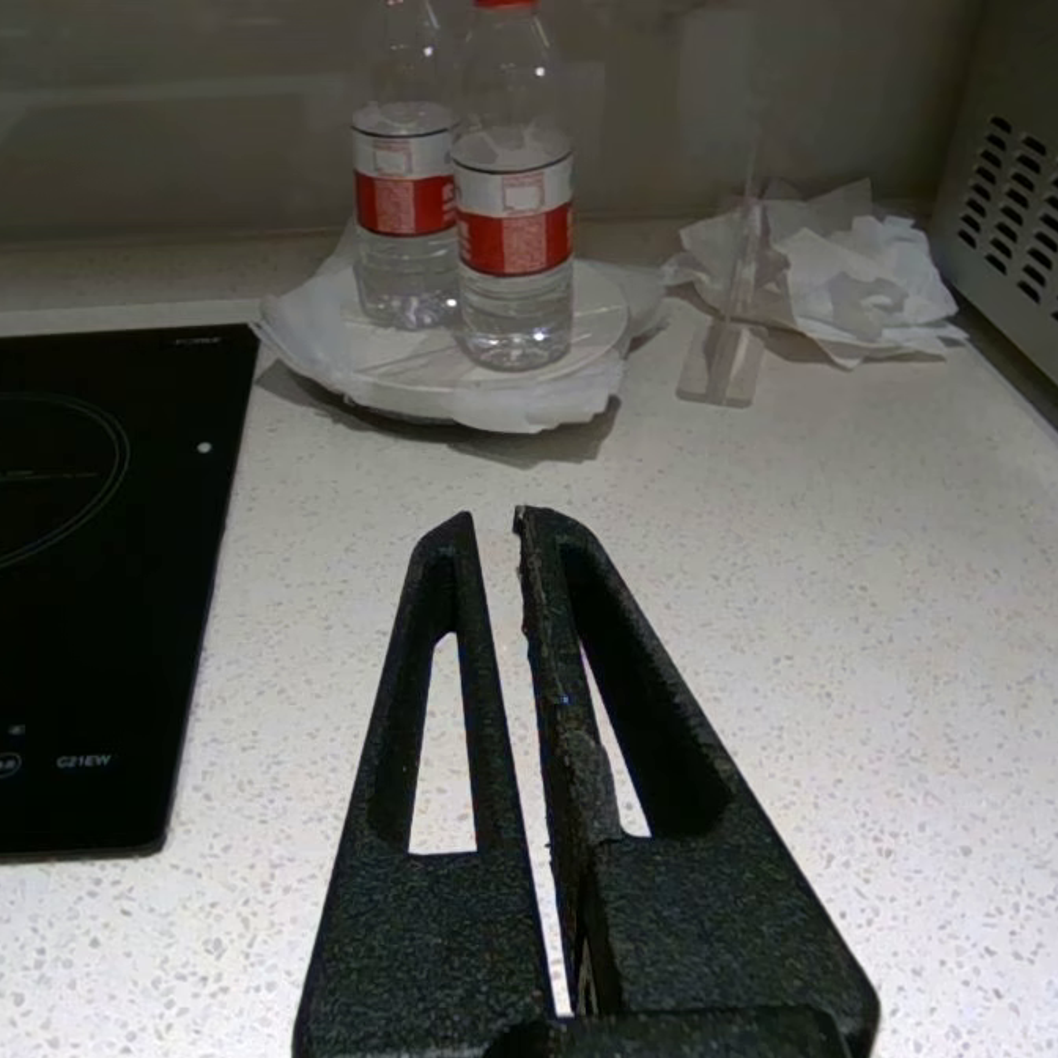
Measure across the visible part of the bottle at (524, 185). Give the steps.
True span ≈ 5.9 cm
Endpoints: (457, 185), (572, 185)
Span in the image = 572 − 457 = 115 px
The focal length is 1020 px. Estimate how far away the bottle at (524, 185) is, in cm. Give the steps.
Distance = focal length × true span ÷ span in the image = 1020 × 5.9 ÷ 115 = 52.3 cm
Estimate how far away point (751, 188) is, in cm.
71.8
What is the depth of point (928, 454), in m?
0.562
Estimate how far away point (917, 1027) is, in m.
0.317
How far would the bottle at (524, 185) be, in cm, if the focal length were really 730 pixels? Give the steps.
Distance = focal length × true span ÷ span in the image = 730 × 5.9 ÷ 115 = 37.5 cm
